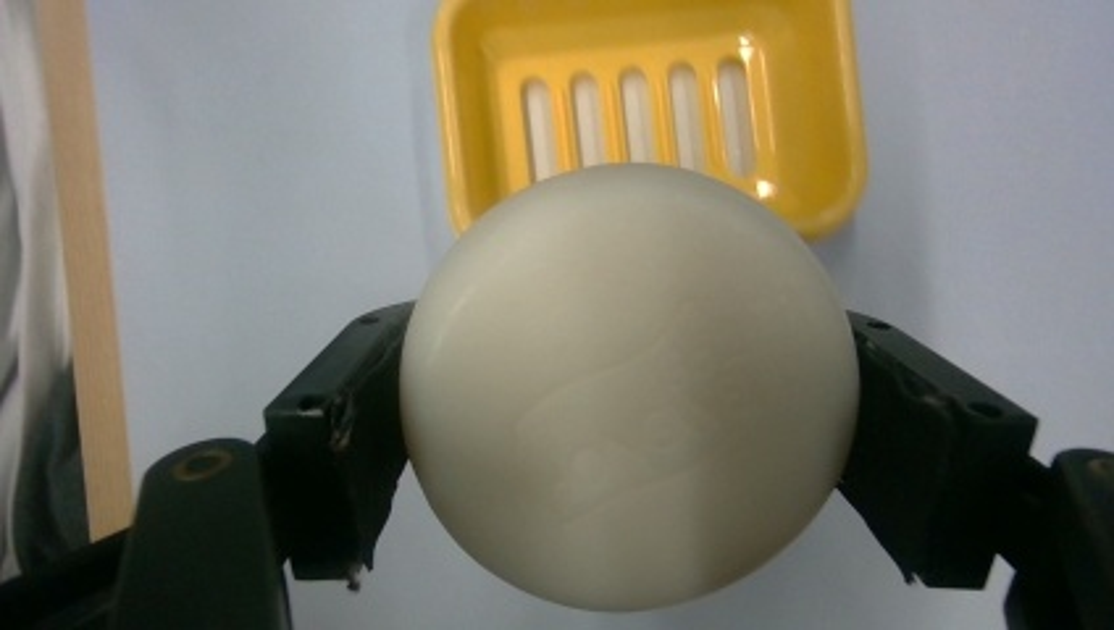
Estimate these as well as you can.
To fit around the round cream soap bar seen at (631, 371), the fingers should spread 58 mm.
